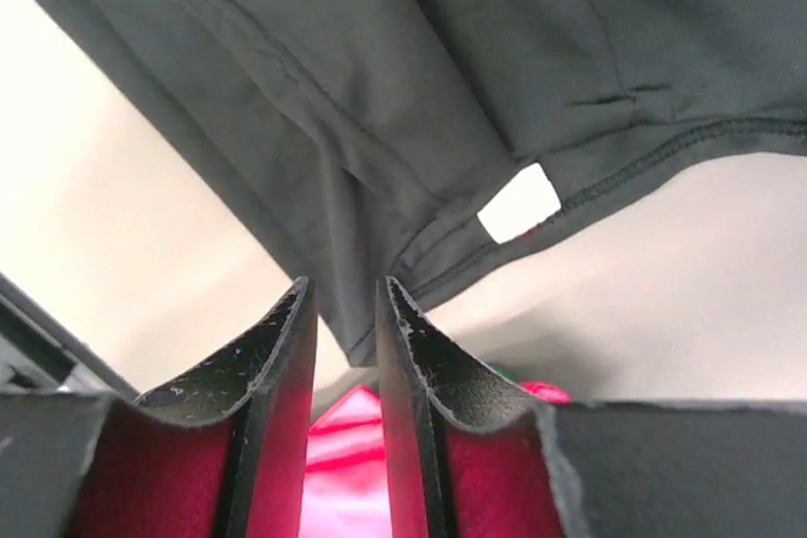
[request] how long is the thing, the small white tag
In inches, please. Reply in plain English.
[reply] The length of the small white tag is about 1.3 inches.
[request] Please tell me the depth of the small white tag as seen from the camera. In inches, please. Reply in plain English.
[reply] The small white tag sits 9.0 inches from the camera.
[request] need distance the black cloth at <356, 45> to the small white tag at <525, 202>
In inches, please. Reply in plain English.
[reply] The small white tag at <525, 202> lies at a distance from the black cloth at <356, 45> of about 3.6 inches.
